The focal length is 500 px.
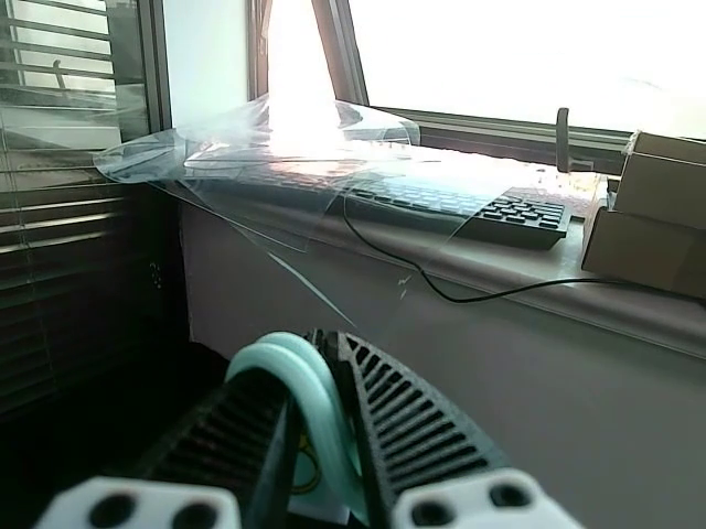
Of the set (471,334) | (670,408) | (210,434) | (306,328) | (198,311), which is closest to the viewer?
(210,434)

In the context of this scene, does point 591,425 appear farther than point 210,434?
Yes

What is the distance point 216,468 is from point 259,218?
0.45 meters

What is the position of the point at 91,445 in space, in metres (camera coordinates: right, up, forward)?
(-0.317, -0.210, 0.578)

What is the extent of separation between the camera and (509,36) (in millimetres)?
774

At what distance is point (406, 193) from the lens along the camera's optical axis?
512mm

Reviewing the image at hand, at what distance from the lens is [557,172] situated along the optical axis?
2.366 feet

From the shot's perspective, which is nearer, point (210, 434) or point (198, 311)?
point (210, 434)

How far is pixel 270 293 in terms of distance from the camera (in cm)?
64.1

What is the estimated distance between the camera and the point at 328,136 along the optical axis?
2.174 ft

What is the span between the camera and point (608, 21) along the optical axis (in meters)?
0.70

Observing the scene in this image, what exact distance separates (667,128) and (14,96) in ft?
2.75

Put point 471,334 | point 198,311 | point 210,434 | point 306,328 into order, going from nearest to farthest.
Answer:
point 210,434 → point 471,334 → point 306,328 → point 198,311

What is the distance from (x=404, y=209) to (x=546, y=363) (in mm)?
190

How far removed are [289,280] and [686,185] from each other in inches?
16.58

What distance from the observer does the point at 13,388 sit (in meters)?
0.62

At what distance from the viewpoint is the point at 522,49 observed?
772 millimetres

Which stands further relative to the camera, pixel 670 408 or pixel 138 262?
pixel 138 262

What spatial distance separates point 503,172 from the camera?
1.983 feet

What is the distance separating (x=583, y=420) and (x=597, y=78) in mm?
535

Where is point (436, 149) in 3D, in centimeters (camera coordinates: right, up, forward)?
(12.5, 20.3, 87.3)

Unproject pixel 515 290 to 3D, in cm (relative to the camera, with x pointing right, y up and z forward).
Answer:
(12.0, -2.0, 39.6)

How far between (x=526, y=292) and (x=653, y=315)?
88 millimetres
